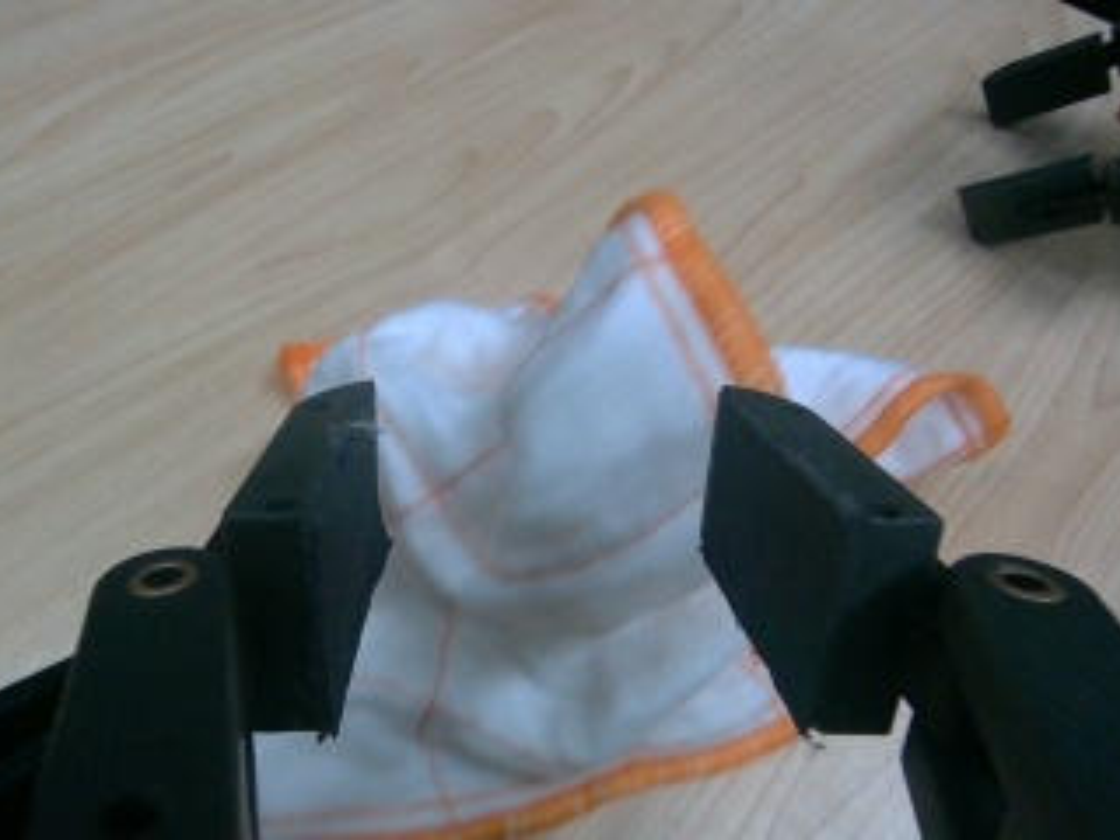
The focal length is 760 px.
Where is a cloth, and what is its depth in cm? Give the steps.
Location: (561, 680)
Edges: (503, 310), (699, 775)
Size in pixels = √((699 − 503)² + (775 − 310)²) = 505 px
True size ≈ 11.9 cm
Distance from the camera = focal length × true size ÷ size in pixels = 760 × 11.9 ÷ 505 = 17.9 cm
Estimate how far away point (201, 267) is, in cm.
26.2
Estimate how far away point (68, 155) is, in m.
0.292
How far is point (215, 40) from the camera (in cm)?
33.7
